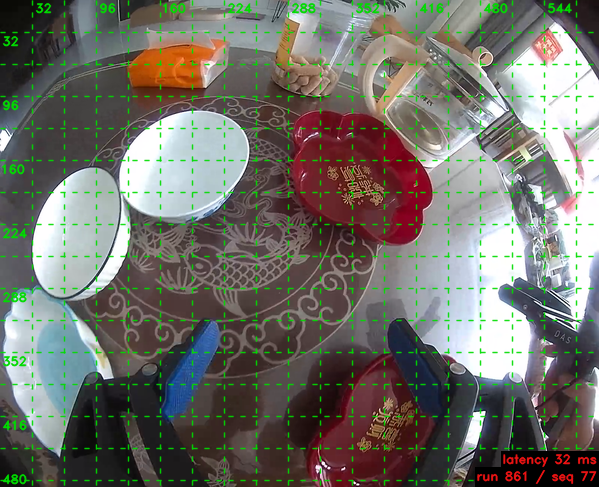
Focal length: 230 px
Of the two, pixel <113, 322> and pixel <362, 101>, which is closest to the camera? Pixel <113, 322>.
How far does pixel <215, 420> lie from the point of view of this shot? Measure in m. Around 0.158 m.
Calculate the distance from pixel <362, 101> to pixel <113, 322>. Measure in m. Around 0.467 m.
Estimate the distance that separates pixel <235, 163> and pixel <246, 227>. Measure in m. Around 0.064 m.
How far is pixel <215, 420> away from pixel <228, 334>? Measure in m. Around 0.086 m.
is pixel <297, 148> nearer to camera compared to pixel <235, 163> No.
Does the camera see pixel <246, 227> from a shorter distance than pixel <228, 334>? No.
